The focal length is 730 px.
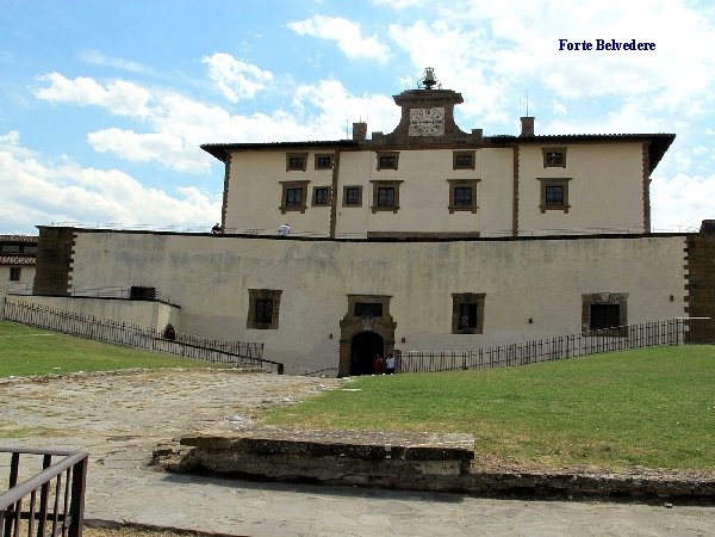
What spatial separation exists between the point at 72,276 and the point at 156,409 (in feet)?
88.2

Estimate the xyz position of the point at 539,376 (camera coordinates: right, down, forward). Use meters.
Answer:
(4.71, 2.80, 18.73)

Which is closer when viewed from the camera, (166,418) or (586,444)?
(586,444)

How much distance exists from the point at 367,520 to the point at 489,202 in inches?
1382

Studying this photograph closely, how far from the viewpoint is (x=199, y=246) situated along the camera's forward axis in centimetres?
3631

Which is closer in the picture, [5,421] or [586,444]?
[586,444]

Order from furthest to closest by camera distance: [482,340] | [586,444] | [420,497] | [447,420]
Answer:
[482,340] > [447,420] > [586,444] > [420,497]

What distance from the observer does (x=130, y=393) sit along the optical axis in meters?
15.5

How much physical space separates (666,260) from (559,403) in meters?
21.4

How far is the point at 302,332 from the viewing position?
114 ft

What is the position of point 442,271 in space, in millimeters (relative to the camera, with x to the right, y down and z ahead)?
(3970, 137, 33763)

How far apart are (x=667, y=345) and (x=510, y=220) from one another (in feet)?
44.6

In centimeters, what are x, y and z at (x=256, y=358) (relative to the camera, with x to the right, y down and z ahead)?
(-466, 417, 3389)

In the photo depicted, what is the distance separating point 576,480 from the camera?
677cm

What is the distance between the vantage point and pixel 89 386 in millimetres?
16266

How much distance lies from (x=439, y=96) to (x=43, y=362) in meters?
27.8

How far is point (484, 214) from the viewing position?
39885 millimetres

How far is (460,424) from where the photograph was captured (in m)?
9.71

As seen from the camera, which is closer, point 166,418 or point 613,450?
point 613,450

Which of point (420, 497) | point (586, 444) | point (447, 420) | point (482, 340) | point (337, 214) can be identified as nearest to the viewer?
point (420, 497)

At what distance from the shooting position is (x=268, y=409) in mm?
12141

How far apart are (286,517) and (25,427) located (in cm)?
571

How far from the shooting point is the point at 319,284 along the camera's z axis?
3508 cm
